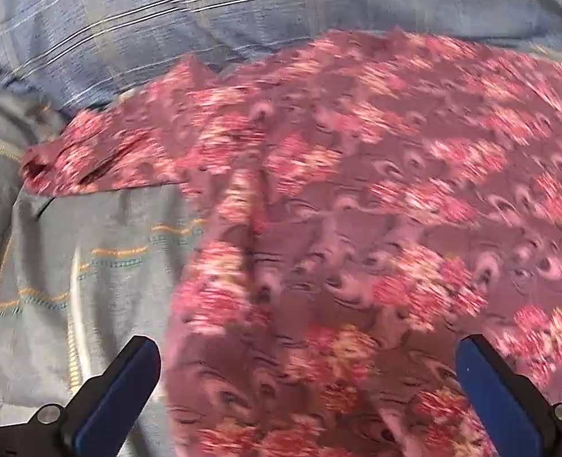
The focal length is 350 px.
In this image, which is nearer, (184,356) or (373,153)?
(184,356)

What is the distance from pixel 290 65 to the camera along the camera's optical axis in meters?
0.364

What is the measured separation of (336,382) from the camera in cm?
18.0

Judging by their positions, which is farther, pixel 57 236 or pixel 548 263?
pixel 57 236

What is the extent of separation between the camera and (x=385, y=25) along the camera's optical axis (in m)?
0.418

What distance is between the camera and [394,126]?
0.939 ft

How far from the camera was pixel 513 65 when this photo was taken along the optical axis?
337 mm

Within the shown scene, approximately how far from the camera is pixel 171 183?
28.8 centimetres

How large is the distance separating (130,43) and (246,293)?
1.347 feet

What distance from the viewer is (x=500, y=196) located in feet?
0.755

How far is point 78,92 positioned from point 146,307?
1.268ft

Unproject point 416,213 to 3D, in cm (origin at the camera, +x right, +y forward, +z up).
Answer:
(9.1, 22.4, 1.0)

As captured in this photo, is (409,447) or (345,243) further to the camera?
(345,243)

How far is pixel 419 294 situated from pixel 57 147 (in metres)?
0.379

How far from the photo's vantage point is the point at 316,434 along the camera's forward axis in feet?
0.491

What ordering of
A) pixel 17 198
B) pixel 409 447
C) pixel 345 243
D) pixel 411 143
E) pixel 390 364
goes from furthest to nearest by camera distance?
1. pixel 17 198
2. pixel 411 143
3. pixel 345 243
4. pixel 390 364
5. pixel 409 447

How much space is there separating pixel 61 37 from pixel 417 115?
47.8cm

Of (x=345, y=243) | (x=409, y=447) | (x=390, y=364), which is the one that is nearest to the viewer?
(x=409, y=447)

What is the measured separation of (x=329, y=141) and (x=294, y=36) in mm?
242

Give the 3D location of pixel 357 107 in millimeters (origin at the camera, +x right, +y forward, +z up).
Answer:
(67, 298, 109)

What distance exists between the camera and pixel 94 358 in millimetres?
207

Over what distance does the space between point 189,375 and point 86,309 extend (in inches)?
5.19

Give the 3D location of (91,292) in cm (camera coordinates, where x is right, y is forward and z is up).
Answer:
(-14.6, 23.9, -4.8)
